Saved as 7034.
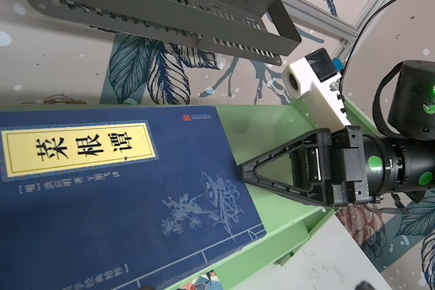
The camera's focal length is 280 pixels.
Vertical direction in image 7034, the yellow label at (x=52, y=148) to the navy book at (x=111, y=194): down.
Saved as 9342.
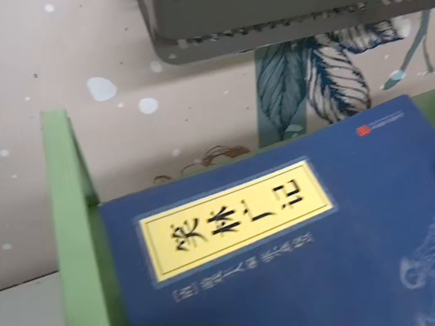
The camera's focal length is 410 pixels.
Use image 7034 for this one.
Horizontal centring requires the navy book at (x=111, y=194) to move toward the right.
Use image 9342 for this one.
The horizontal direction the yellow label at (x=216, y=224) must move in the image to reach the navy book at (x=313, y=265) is right.
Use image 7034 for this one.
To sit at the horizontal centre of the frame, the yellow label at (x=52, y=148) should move right.
